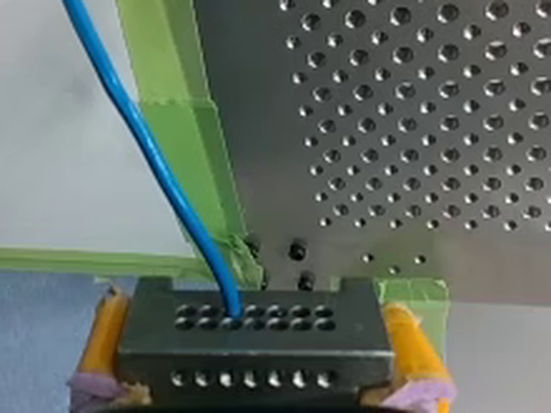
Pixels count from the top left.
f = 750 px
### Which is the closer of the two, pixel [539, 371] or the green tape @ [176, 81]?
green tape @ [176, 81]

